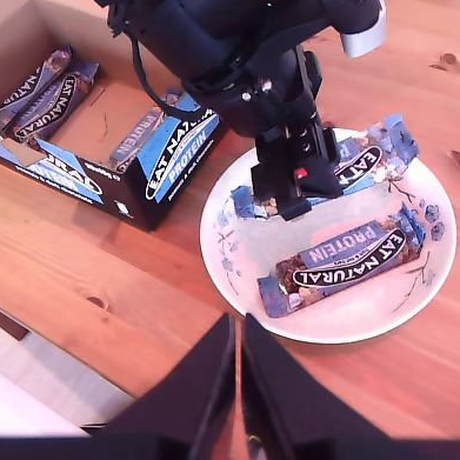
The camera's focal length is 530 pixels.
Input: The snackbar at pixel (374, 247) sits toward which compass direction, east or west, if this photo was taken with the camera level and looking south?
Output: west
Input: Rotating the image by a full turn, which half holds the snackbar, right or left?
Output: right
